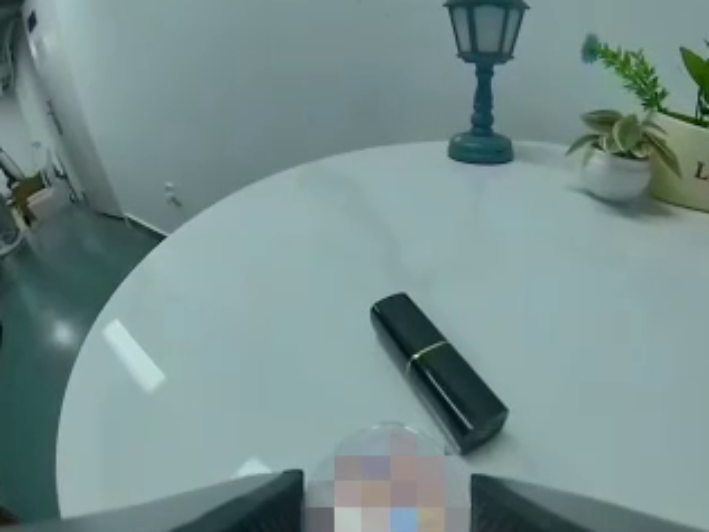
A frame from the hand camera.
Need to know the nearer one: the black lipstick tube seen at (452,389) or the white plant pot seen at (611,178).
the black lipstick tube
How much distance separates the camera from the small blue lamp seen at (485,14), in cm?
approx. 25.1 centimetres
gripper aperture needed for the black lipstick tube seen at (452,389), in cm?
approx. 2.2 centimetres
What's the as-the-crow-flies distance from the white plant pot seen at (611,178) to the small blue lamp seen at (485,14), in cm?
approx. 19.2 centimetres
